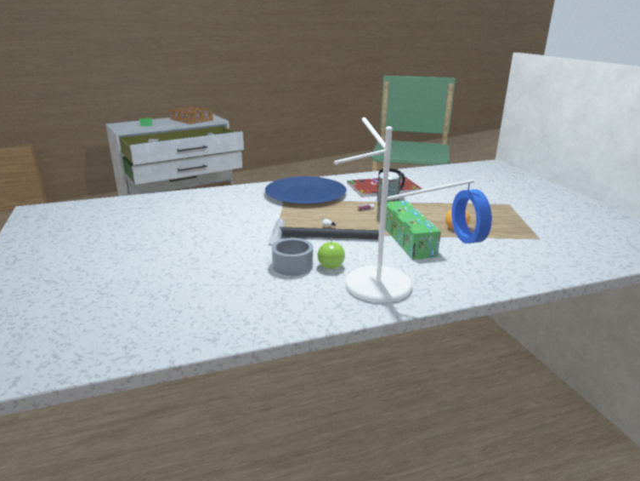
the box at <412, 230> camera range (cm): 113
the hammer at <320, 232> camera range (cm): 124
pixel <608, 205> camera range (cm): 148
